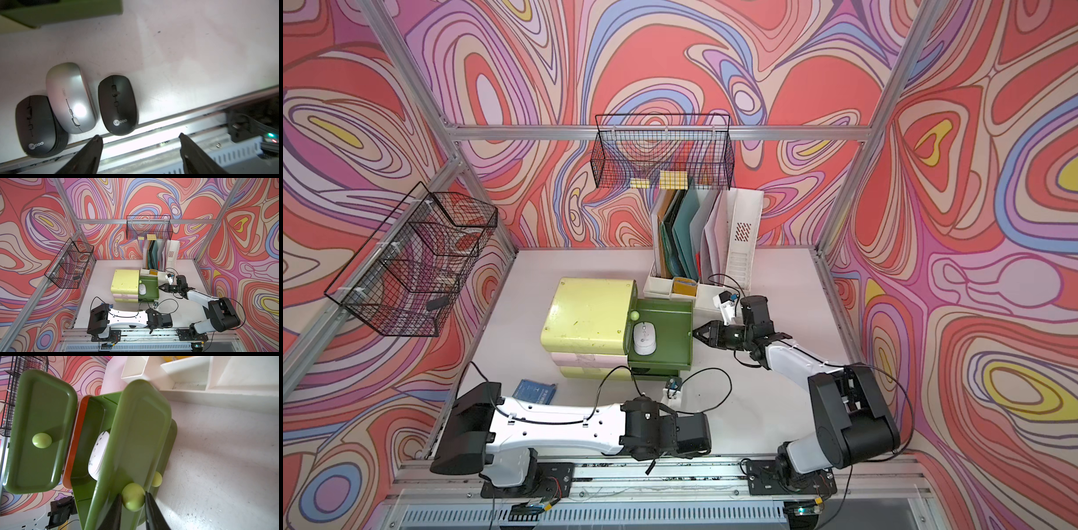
What move do the gripper fingers need, in their own frame, to reach the silver mouse at <70, 98>? In cm, please. Number only. Positive means right and down and forward. (-10.3, -0.6, 6.1)
do i go right to grab the black mouse at <117, 105>? No
Distance the end effector must still advance to come level with the black mouse at <117, 105>? In cm, please. Number only. 5.7
